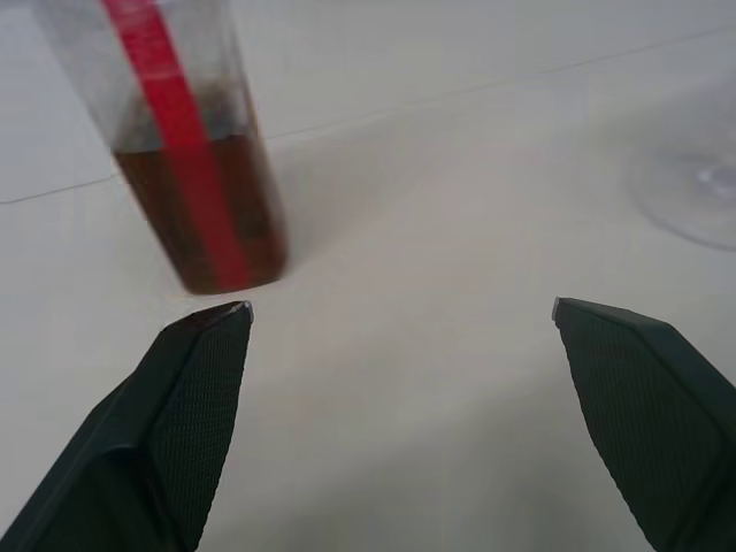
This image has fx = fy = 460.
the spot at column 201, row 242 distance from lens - 0.160 metres
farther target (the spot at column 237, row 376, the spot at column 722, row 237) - The spot at column 722, row 237
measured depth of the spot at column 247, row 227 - 0.163 metres
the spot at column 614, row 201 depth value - 0.202 metres
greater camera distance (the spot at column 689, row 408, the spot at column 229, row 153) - The spot at column 229, row 153
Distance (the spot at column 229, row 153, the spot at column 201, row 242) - 0.035 metres
